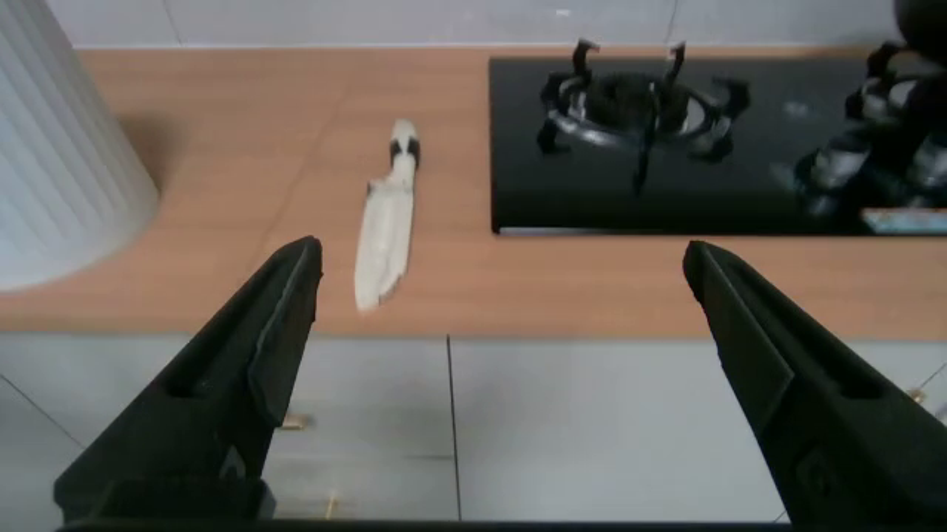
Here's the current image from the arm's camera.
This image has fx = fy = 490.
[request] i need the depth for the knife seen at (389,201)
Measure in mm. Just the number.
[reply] 391
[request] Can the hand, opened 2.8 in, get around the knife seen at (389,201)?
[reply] yes
